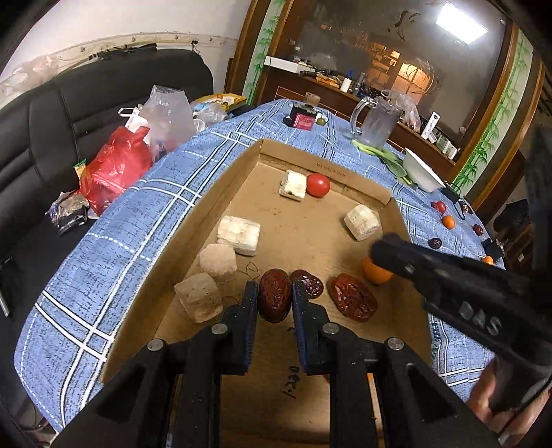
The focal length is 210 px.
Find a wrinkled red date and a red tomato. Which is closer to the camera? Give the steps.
Wrinkled red date: at (353, 299), depth ≈ 15.2 cm
Red tomato: at (317, 182), depth ≈ 24.7 cm
Comparison: 15.2 < 24.7
Closer: wrinkled red date
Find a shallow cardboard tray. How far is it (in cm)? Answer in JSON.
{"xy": [307, 235], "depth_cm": 21.1}
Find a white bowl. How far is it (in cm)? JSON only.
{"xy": [420, 173], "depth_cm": 41.0}
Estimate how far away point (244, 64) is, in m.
1.097
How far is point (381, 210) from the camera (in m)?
0.287
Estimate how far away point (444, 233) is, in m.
0.324
